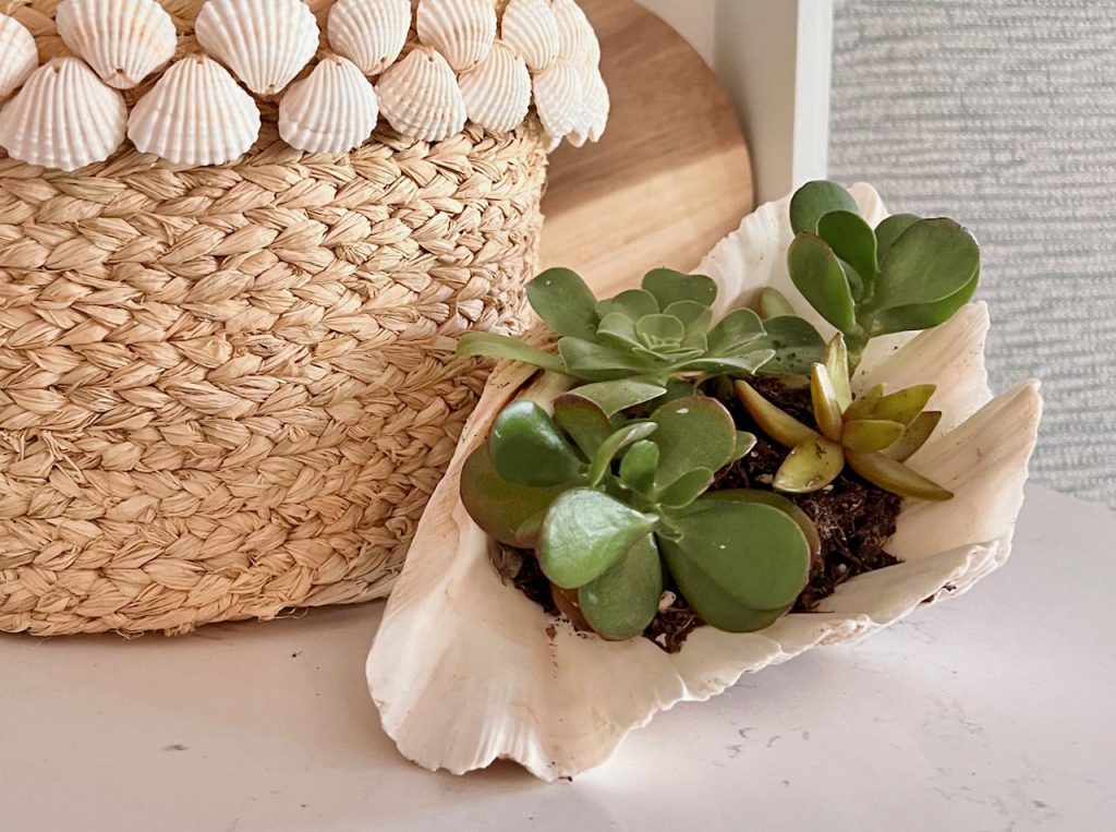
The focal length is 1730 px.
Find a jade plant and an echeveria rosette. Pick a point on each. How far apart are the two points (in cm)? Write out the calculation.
Jade plant: at (639, 511), depth: about 50.9 cm
Echeveria rosette: at (652, 333), depth: about 55.3 cm
Gap across the image: about 5.5 cm
Depth gap = 55.3 - 50.9 = 4.4 cm
Straight-line distance = sqrt(gap across the image^2 + depth gap^2) = sqrt(5.5^2 + 4.4^2) = 7.0 cm
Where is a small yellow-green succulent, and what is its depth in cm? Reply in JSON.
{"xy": [849, 431], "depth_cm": 54.4}
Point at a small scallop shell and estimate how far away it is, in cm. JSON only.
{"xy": [195, 116], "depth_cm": 49.6}
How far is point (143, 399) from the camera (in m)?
0.532
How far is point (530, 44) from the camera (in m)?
0.554
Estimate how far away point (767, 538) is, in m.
0.496
